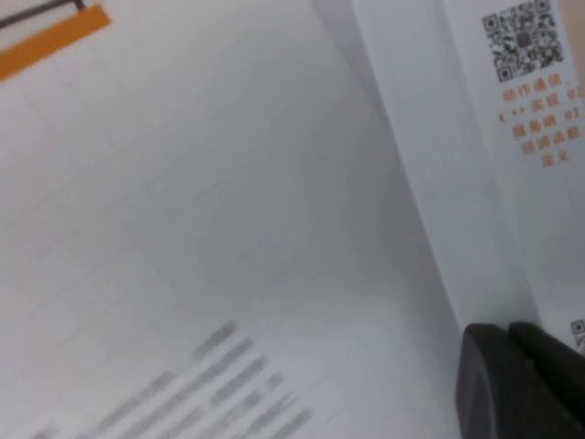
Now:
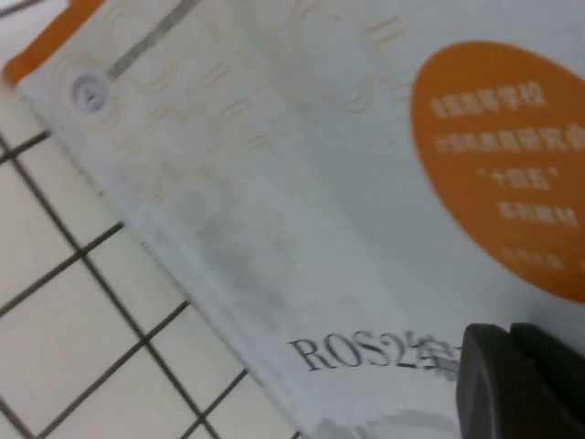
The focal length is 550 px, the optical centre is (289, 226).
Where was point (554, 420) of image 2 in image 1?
on the gripper
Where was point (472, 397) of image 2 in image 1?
on the gripper
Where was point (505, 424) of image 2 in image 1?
on the gripper
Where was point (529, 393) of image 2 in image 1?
on the gripper
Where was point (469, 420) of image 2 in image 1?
on the gripper
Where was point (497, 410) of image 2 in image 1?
on the gripper
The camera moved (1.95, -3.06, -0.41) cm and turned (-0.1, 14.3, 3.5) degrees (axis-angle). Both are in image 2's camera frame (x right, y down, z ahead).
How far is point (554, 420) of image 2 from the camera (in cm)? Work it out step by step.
In image 1: it moves with the camera, so can't triangulate
Estimated depth ≈ 7.7 cm
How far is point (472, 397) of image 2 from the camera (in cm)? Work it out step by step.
In image 1: it moves with the camera, so can't triangulate
Estimated depth ≈ 10.5 cm
